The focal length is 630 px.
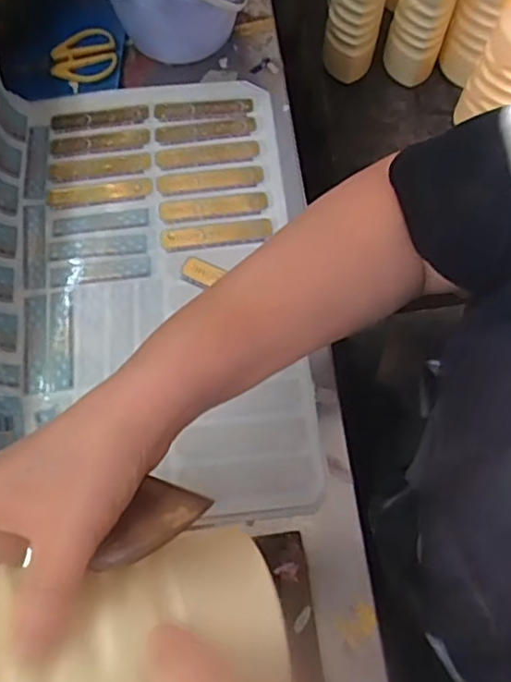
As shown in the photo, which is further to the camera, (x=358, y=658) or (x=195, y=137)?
(x=195, y=137)

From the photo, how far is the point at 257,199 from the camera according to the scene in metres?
0.534

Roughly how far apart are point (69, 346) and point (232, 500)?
6.78 inches

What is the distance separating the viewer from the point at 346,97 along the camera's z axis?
0.914 m

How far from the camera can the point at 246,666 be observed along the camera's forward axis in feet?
0.943

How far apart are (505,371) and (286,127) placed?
35.0cm

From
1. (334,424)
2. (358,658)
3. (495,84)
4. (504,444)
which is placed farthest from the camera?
(495,84)

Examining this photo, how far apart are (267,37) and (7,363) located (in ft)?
1.320

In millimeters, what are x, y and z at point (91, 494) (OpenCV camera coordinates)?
(-72, 67, 281)

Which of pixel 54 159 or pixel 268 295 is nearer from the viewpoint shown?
pixel 268 295

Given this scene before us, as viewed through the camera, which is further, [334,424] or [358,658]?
[334,424]

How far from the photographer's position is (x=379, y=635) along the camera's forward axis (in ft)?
1.369

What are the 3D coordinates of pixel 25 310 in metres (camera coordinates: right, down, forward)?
(-0.187, -0.025, 0.502)

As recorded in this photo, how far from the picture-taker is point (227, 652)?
0.288 m

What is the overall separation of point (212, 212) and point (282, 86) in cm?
15.5

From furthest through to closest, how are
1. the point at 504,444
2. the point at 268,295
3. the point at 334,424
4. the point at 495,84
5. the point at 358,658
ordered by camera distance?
the point at 495,84 > the point at 334,424 > the point at 358,658 > the point at 268,295 > the point at 504,444

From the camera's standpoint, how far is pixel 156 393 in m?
0.298

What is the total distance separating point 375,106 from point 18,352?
0.649m

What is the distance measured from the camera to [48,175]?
555 mm

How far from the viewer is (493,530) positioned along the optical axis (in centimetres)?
30.6

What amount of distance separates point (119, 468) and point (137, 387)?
3.7cm

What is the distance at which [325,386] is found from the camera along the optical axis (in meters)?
0.481

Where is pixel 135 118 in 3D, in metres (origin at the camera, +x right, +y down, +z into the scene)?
(-0.113, -0.210, 0.571)
